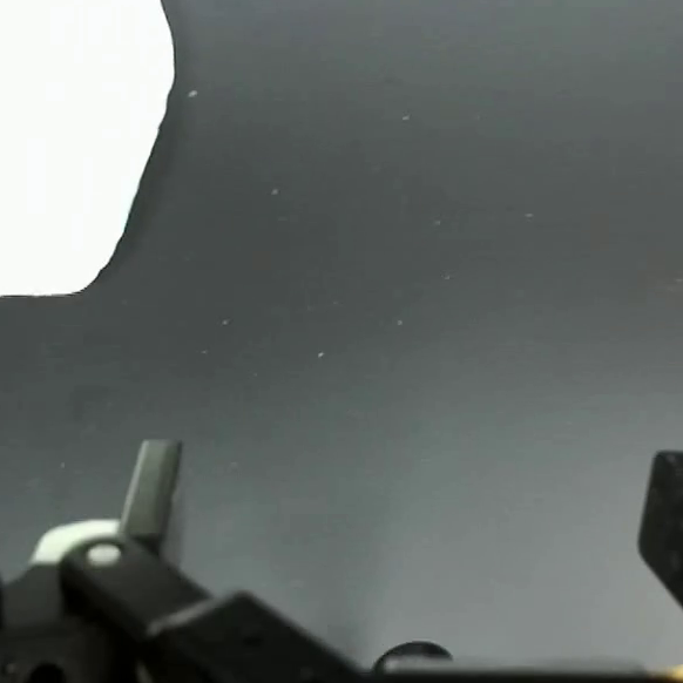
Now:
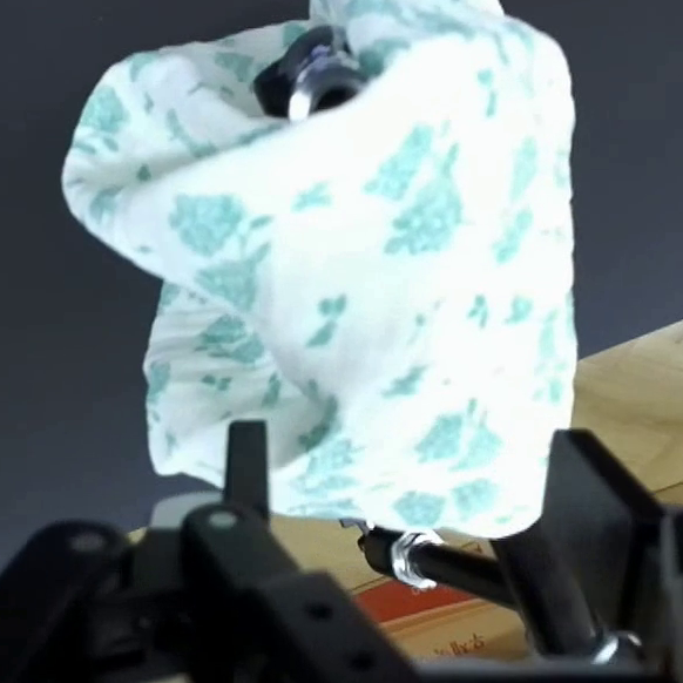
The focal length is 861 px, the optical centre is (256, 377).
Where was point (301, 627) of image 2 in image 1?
on the gripper
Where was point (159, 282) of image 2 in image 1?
hidden
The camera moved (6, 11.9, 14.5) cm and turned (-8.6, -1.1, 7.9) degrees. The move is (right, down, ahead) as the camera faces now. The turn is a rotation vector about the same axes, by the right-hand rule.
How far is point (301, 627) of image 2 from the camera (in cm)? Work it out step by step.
In image 1: it moves with the camera, so can't triangulate
Depth ≈ 9.3 cm
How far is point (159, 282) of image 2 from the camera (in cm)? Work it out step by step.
In image 1: hidden, so can't triangulate
Depth ≈ 42.2 cm
